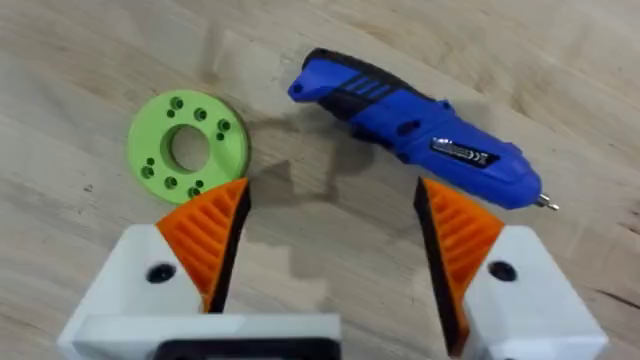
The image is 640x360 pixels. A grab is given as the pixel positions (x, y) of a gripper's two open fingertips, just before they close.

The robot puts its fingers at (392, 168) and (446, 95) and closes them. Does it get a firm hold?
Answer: Yes

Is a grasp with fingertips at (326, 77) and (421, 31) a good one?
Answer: No

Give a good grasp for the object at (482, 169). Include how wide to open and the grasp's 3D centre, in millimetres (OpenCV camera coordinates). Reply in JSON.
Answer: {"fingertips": [[393, 174], [437, 85]], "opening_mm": 75, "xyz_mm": [69, -34, 279]}

